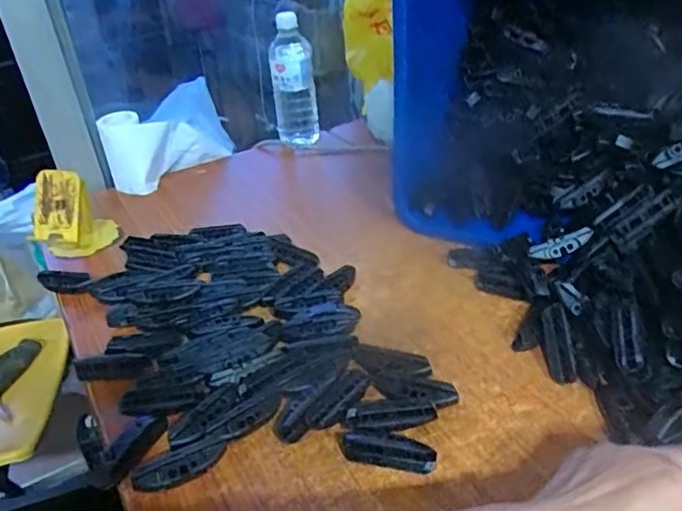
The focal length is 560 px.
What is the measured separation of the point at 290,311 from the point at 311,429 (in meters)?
0.149

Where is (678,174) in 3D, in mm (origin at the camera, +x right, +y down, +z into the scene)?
(355, -85, 591)

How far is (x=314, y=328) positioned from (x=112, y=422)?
0.194 metres

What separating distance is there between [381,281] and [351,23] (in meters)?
0.505

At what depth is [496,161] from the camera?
2.362ft

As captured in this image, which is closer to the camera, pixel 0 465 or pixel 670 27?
pixel 670 27

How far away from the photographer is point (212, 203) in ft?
3.215

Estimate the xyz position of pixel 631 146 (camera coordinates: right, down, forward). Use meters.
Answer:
(0.313, -0.118, 0.607)

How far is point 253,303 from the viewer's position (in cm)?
59.7

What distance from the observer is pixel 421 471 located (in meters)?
0.425

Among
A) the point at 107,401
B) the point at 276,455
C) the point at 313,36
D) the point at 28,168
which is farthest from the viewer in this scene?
the point at 28,168

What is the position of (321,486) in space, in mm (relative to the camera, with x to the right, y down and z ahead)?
(-15, 174, 427)

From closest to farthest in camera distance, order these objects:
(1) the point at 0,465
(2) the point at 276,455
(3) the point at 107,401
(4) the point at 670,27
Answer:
(2) the point at 276,455, (3) the point at 107,401, (4) the point at 670,27, (1) the point at 0,465

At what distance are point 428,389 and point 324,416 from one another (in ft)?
0.292

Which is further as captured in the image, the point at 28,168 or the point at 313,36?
the point at 28,168

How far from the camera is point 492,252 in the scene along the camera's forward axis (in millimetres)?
626

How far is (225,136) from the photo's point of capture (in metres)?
1.094

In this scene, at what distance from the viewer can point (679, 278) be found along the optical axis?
469 mm

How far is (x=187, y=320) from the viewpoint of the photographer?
572 mm

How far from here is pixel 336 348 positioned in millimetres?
524

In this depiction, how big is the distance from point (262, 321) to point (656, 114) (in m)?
0.470

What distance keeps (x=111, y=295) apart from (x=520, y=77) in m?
0.551
